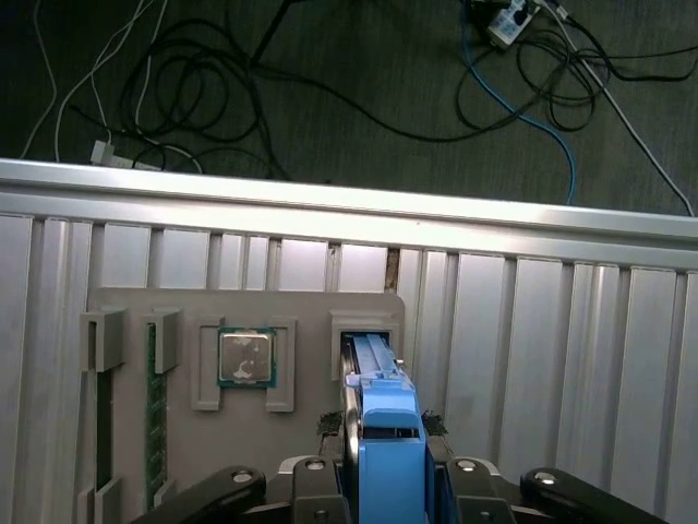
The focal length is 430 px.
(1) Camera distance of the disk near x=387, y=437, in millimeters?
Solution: That's 131 millimeters.
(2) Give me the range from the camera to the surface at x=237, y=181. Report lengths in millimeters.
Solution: Roughly 287 millimeters from the viewpoint.
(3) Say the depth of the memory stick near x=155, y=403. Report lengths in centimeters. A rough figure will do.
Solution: 27 centimeters from the camera.
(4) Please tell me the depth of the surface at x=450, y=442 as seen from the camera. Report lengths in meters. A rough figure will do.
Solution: 0.29 meters.
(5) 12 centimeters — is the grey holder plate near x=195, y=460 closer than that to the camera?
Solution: No
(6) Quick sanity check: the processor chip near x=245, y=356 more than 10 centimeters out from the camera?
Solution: Yes
